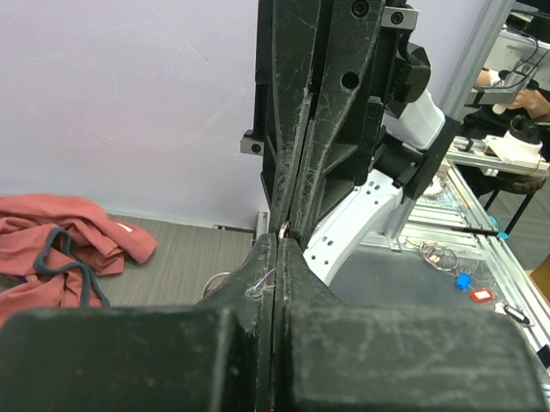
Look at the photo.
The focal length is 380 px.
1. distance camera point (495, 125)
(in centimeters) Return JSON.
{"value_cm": 130.7}
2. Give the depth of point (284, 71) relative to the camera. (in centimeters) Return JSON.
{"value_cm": 17.2}
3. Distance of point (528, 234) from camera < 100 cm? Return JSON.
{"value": false}
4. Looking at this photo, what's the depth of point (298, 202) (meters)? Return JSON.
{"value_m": 0.155}
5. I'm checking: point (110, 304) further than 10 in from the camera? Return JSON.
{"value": true}
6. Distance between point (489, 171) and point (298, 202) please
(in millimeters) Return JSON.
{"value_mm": 1272}
